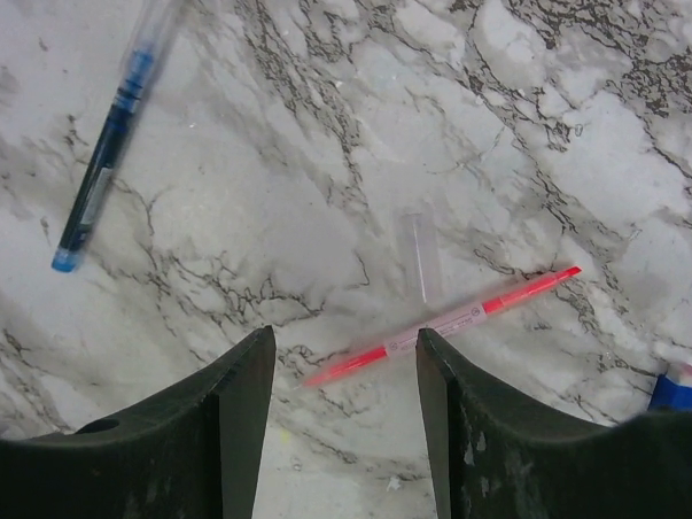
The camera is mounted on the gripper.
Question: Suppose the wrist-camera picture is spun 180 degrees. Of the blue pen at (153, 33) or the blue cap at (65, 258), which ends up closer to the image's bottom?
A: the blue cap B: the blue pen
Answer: B

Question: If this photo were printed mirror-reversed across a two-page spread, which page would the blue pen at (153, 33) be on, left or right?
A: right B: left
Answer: A

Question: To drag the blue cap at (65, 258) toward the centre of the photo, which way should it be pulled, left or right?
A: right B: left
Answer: A

